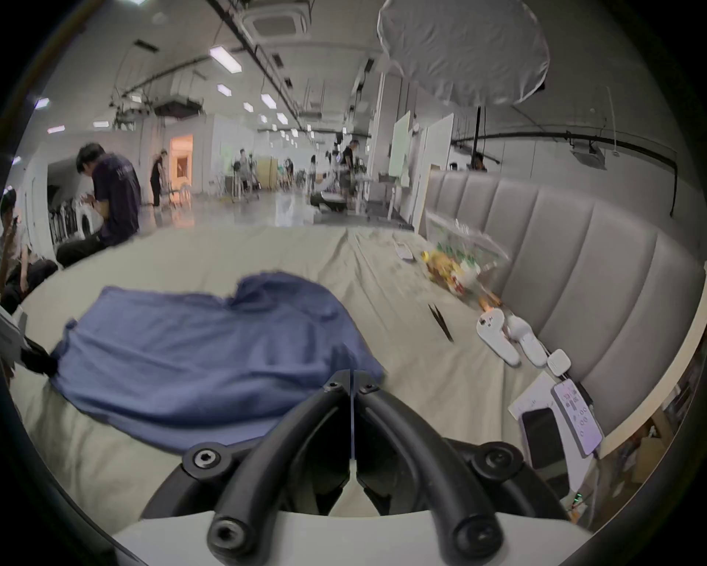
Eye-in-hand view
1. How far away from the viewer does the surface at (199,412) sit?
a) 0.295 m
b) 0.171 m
b
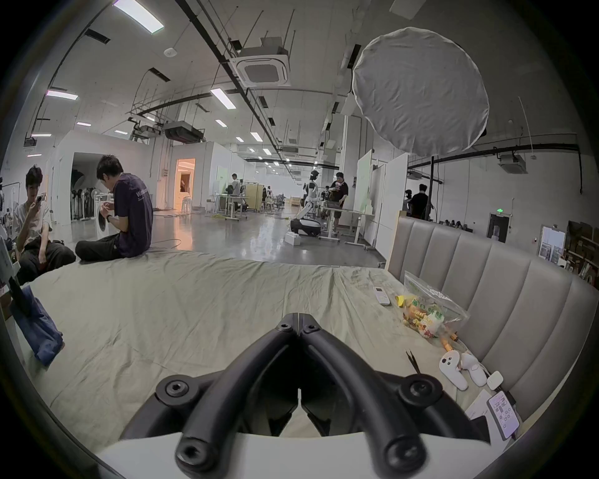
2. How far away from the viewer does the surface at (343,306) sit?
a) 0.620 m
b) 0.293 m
a
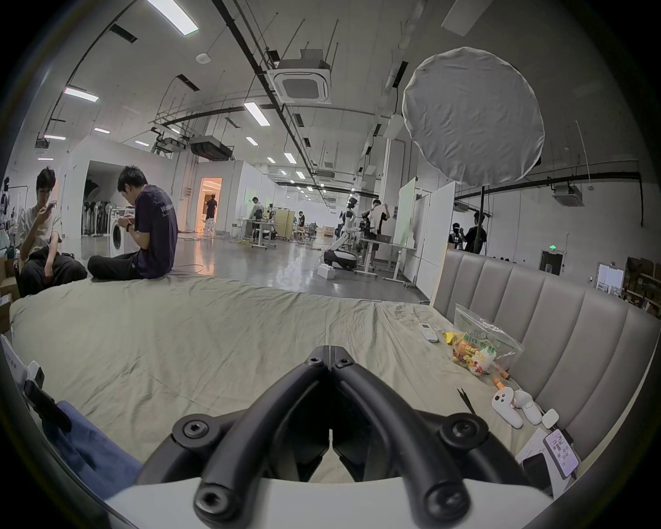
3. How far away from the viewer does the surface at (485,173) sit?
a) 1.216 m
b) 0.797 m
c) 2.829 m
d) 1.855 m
b
